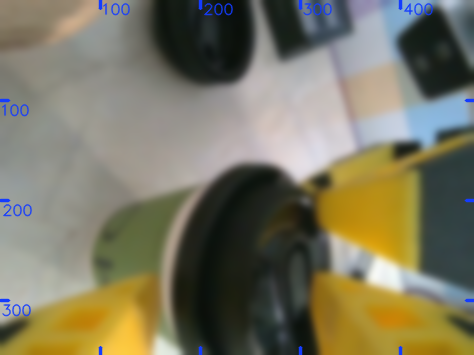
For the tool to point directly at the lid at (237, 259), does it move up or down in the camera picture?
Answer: Go up to aim at the lid at (237, 259).
